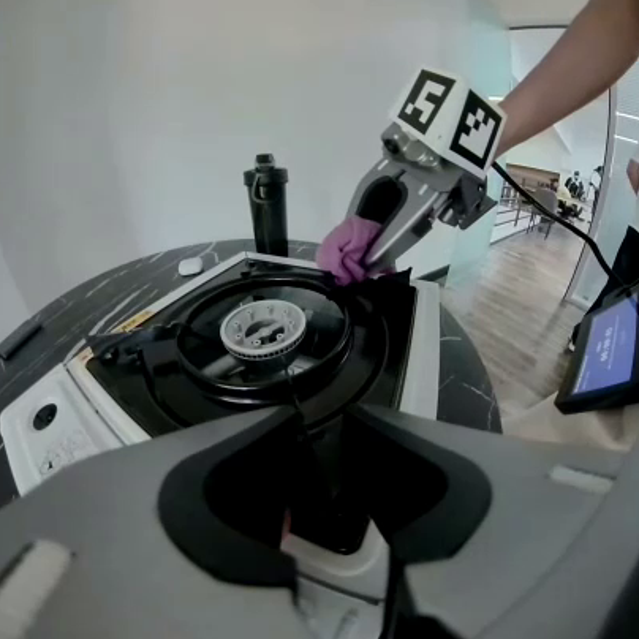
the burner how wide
about 6.7 cm
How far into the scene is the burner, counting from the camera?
about 18.8 cm
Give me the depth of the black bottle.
about 45.2 cm
